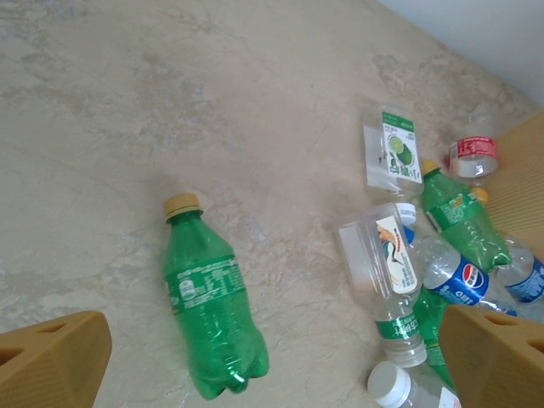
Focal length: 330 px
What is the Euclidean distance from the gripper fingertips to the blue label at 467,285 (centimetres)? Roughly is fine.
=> 35cm
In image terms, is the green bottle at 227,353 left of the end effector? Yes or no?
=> Yes
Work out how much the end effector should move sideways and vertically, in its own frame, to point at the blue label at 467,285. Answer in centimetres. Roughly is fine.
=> Right 22cm and down 17cm
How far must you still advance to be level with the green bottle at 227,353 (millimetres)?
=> 100mm
